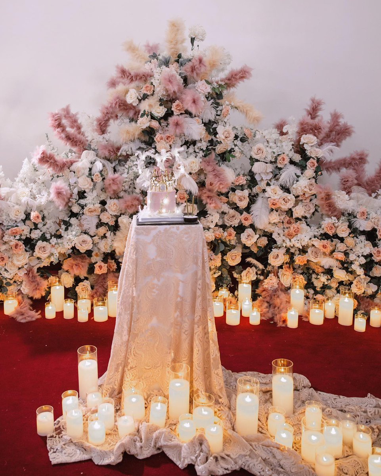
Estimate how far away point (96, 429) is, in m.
2.27
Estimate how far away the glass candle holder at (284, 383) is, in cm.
252.1
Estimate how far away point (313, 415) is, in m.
2.35
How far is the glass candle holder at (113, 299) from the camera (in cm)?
397.7
